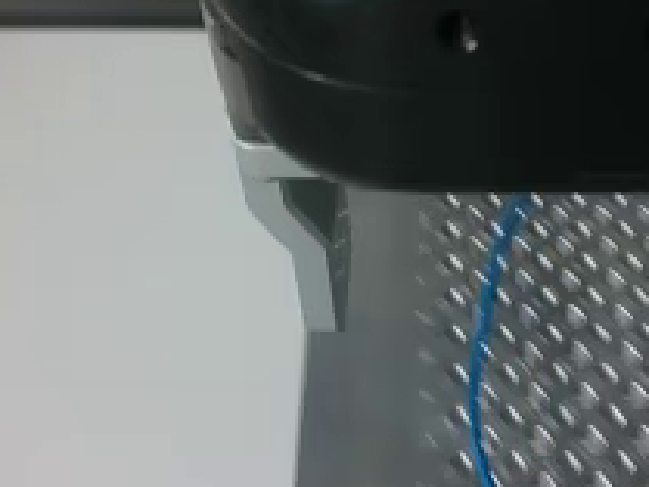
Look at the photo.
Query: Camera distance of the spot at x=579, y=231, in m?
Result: 0.424 m
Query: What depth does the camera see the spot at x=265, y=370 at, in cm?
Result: 40.0 cm
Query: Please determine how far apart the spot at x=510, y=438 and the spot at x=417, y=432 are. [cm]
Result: 3.6 cm
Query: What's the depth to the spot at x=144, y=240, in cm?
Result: 46.7 cm
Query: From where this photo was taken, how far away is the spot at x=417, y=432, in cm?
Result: 35.8 cm
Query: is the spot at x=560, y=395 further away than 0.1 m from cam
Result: Yes
